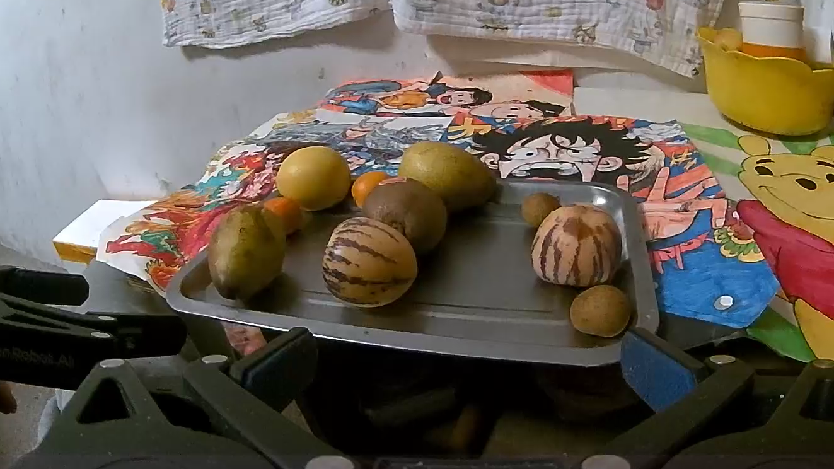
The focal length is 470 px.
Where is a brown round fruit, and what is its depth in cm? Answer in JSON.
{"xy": [601, 311], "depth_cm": 21.9}
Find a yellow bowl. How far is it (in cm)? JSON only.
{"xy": [776, 95], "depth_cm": 41.9}
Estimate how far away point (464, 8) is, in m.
0.60
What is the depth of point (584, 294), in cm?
23.0
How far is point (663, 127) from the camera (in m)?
0.50
